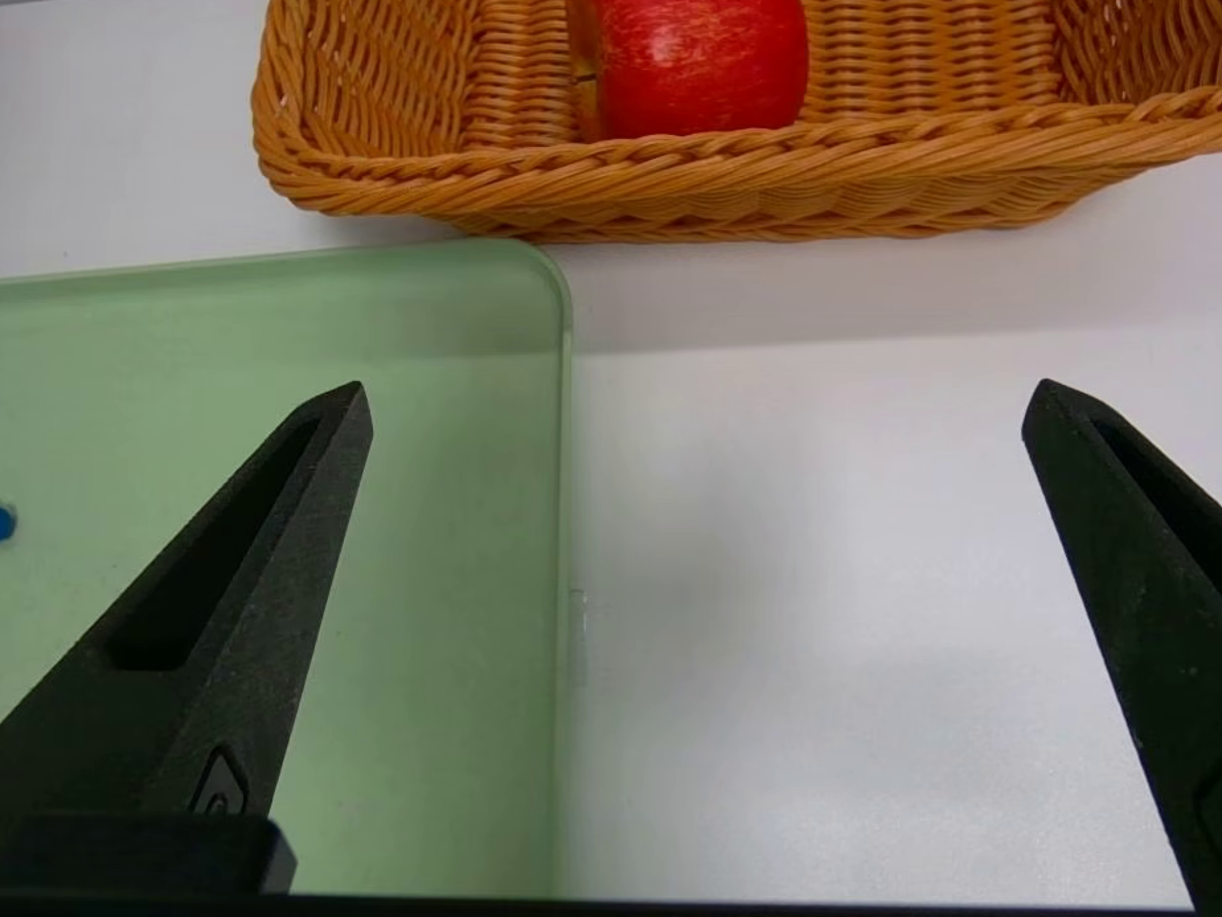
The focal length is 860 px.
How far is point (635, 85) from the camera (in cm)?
25.0
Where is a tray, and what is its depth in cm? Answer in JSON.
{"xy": [76, 396], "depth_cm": 33.6}
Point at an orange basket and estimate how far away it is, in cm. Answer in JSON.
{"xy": [1016, 81], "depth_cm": 31.0}
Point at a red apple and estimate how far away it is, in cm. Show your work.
Location: (687, 32)
Edge pixels: (573, 52), (806, 40)
Apparent size = sqrt((806 - 573)**2 + (52 - 40)**2) = 233 px
Actual size ~ 7.2 cm
Distance from the camera = focal length * actual size / apparent size = 860 * 7.2 / 233 = 26.6 cm
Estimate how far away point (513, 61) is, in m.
0.347
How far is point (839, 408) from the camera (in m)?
0.292
